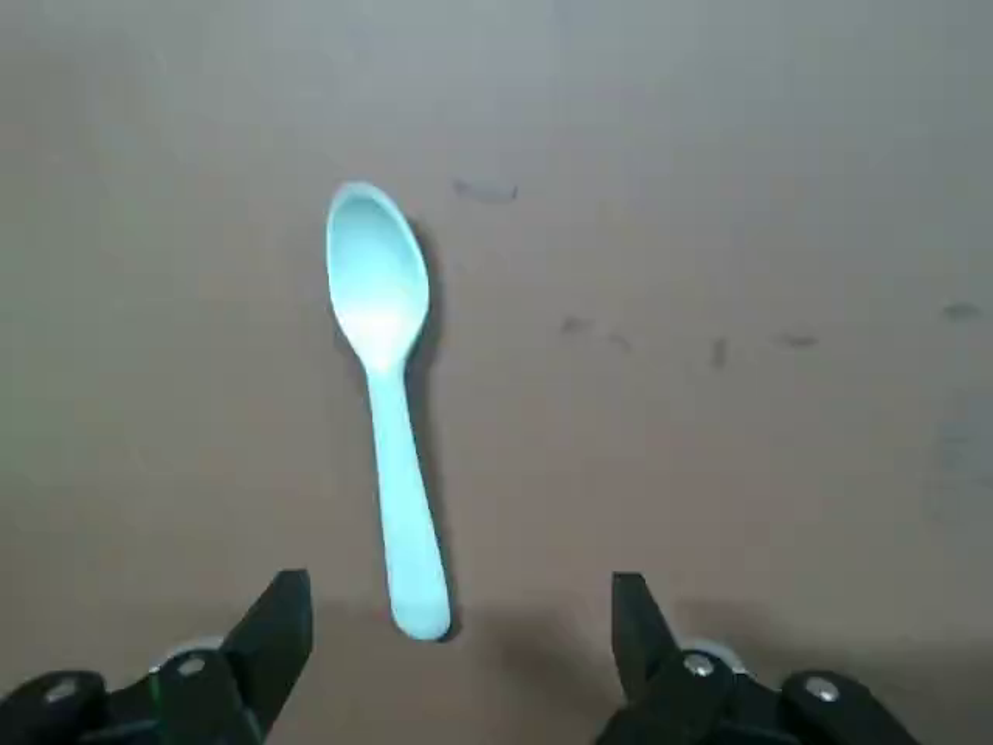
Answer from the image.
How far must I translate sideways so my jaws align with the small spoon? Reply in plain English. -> Measured left/right from the fingertips, the small spoon sits 3 centimetres to the left.
